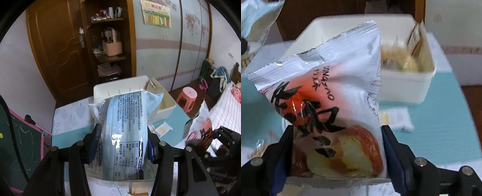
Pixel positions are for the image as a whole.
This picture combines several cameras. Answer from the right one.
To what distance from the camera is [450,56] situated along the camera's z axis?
100.8cm

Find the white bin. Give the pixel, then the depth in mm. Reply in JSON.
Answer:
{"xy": [407, 84], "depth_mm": 283}

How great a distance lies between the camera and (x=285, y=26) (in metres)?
1.531

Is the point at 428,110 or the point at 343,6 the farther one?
the point at 343,6

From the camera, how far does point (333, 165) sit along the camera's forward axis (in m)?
0.081

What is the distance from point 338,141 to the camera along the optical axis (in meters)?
0.082

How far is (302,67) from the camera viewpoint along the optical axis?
8.7cm

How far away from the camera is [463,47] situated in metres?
0.950

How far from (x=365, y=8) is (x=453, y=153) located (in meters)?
1.294

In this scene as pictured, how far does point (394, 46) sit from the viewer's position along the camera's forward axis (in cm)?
38.5

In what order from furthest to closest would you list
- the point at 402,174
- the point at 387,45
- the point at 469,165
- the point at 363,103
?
the point at 387,45, the point at 469,165, the point at 363,103, the point at 402,174

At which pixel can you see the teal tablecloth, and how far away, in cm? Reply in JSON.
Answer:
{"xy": [429, 137], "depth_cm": 28.1}

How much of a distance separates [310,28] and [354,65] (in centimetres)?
40.9

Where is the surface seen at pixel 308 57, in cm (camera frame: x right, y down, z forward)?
(-2.9, -2.2, 8.8)

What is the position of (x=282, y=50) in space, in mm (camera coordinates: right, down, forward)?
(-273, -162, 529)

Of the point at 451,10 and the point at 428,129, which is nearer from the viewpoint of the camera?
the point at 428,129

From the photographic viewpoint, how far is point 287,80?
0.277 ft

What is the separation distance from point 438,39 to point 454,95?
73.5cm

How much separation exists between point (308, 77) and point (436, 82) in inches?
13.67
